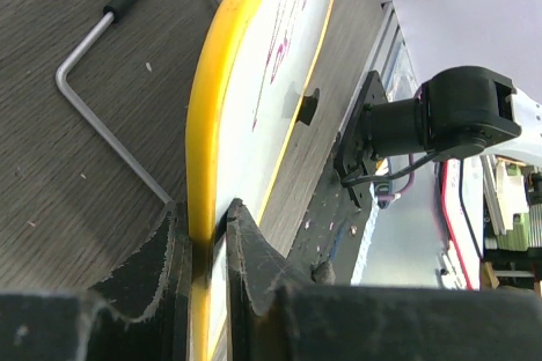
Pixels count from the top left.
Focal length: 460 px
1. In a straight line, how far is the board at x=221, y=113 from the fingertips? Use cm. Round it. Use a full sentence.
Measured at the fingertips, my distance to the board at x=221, y=113 is 6 cm.
